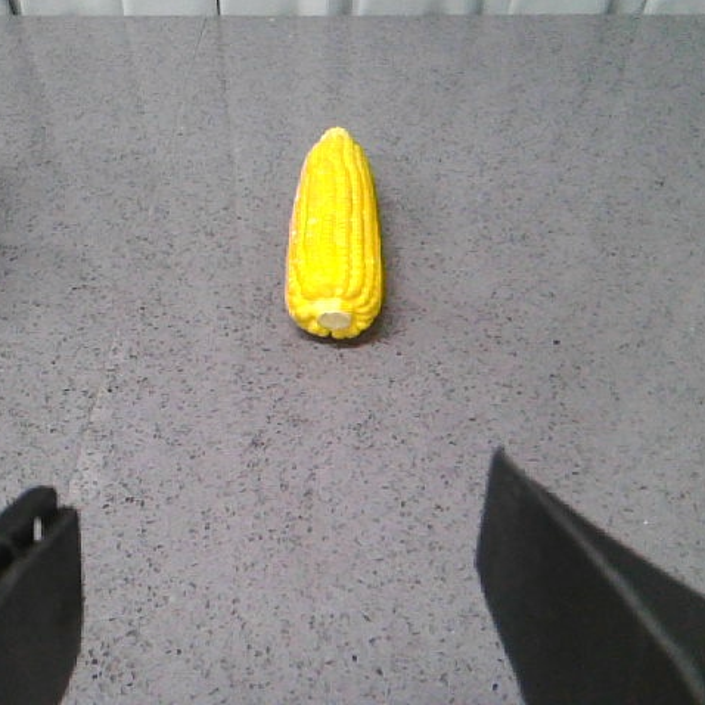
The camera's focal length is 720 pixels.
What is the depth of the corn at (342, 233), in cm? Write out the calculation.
Physical span ≈ 4.8 cm
Opposite edges: (289, 233), (378, 233)
Apparent span = 378 − 289 = 89 px
Depth = focal length × physical span ÷ apparent span = 720 × 4.8 ÷ 89 = 38.8 cm
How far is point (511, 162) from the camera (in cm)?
50.2
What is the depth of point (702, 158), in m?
0.500
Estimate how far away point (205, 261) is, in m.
0.439
